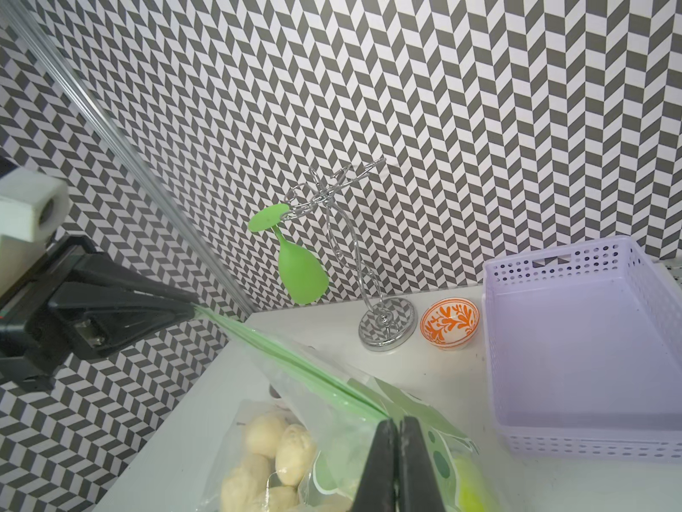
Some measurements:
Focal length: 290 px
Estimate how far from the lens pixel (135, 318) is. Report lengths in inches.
Roughly 9.8 in
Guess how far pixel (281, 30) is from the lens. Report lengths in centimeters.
Roughly 50.5 cm
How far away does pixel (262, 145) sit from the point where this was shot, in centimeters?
Roughly 64.1 cm
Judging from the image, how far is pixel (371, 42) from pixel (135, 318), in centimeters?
Roughly 47.4 cm
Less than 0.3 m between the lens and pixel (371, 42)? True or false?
False
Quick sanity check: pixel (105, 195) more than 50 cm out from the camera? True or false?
True
